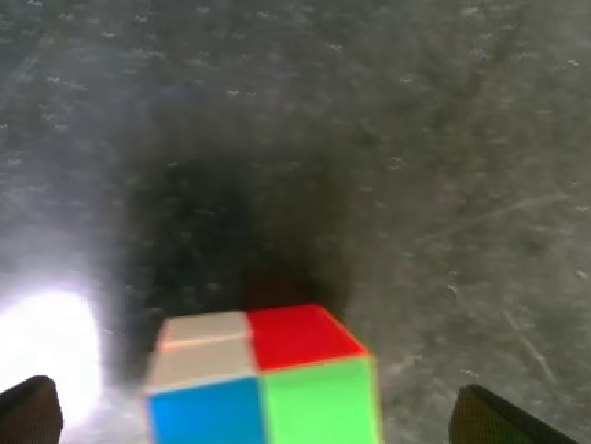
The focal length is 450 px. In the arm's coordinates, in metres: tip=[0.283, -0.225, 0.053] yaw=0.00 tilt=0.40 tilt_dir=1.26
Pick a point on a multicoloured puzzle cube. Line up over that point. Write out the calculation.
Multicoloured puzzle cube: pixel (265, 404)
Spot straight below the gripper: (255, 382)
Error right in the image ≈ 0.003 m
Error up in the image ≈ -0.006 m
Image right, in the arm's axes = (cos(yaw), sin(yaw)) = (cos(0.00), sin(0.00)) = (1.000, 0.000)
Image up, in the arm's axes = (-sin(yaw), cos(yaw)) = (0.000, 1.000)
Move = error right × image right + error up × image up = 0.003 × (1.000, 0.000) + (-0.006) × (0.000, 1.000) = (0.003, -0.006) m
New position = tip + move = (0.283, -0.225) + (0.003, -0.006) = (0.286, -0.231) m
Distance to move = √(0.003² + (-0.006)²) = 0.007 m
Lined up before the move (within 0.02 m)? 0.007 < 0.02, so yes
